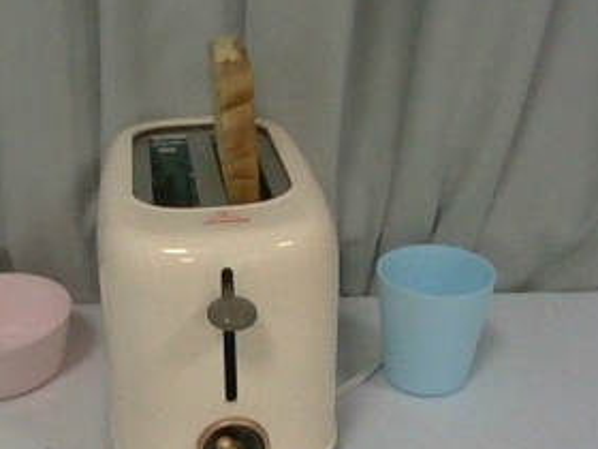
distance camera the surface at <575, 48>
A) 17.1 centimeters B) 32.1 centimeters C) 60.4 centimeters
C
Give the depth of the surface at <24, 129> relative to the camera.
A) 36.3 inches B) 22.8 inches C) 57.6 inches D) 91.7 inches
B
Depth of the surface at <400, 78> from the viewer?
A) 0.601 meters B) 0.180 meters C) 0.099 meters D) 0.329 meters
A
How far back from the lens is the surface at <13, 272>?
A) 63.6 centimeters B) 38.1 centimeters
A
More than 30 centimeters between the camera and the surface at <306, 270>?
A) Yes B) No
A
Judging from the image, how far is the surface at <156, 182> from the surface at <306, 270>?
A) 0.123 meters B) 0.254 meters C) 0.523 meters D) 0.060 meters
A
